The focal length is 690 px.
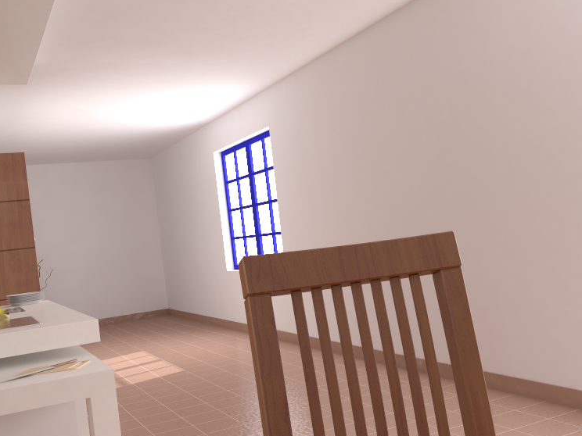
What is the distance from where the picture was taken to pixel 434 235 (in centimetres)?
105

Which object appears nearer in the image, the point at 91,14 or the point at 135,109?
the point at 91,14

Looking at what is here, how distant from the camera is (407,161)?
15.6 ft

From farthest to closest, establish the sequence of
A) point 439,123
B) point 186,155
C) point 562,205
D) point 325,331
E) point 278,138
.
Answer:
point 186,155
point 278,138
point 439,123
point 562,205
point 325,331

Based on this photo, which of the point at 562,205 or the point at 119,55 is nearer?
the point at 562,205

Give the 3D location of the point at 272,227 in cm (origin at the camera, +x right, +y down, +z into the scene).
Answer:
(-19, 10, 724)

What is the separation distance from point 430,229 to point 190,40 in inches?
83.4

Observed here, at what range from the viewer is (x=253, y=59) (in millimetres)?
5620

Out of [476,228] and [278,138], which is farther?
[278,138]

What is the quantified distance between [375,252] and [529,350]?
3162mm

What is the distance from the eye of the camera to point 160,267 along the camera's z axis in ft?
36.3

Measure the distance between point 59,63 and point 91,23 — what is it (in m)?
0.93

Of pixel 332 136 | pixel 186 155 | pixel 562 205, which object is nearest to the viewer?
pixel 562 205

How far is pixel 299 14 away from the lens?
4579 millimetres

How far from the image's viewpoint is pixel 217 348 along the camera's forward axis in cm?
698

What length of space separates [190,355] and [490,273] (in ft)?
11.7

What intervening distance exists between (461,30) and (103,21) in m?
2.17

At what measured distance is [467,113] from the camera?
4.16m

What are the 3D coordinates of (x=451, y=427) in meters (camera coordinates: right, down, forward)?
(0.82, 1.07, 3.50)

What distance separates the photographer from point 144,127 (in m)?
8.23

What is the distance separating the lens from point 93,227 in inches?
420

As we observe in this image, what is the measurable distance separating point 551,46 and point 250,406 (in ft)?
9.11

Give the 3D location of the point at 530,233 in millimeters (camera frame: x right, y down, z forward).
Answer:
(1317, 84, 3768)
